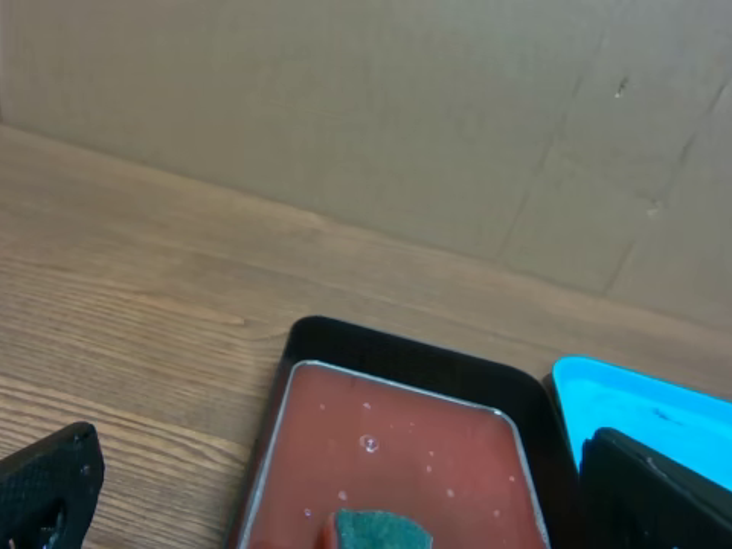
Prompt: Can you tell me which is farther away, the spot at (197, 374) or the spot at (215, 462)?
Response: spot at (197, 374)

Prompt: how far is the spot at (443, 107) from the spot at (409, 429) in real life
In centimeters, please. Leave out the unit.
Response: 37.2

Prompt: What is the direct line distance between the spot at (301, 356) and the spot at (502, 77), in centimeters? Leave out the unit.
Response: 38.2

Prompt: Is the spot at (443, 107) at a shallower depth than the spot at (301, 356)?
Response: no

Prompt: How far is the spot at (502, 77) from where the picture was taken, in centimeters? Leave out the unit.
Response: 54.2

